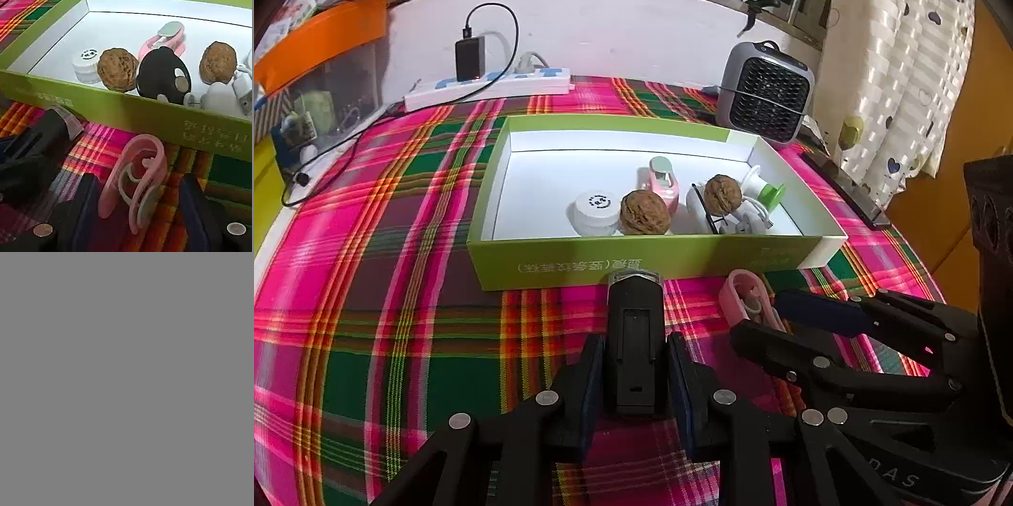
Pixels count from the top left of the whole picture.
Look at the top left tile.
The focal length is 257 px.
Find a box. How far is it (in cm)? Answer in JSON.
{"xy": [138, 107], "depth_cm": 13.1}
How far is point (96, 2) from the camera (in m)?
0.257
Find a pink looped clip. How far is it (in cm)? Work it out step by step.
Location: (136, 183)
Endpoints: (111, 171), (161, 192)
Apparent size = sqrt((161 - 111)**2 + (192 - 171)**2) = 54 px
Real size ~ 2.7 cm
Distance from the camera = focal length * real size / apparent size = 257 * 2.7 / 54 = 12.9 cm
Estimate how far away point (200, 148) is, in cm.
13.8
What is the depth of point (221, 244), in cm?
7.1
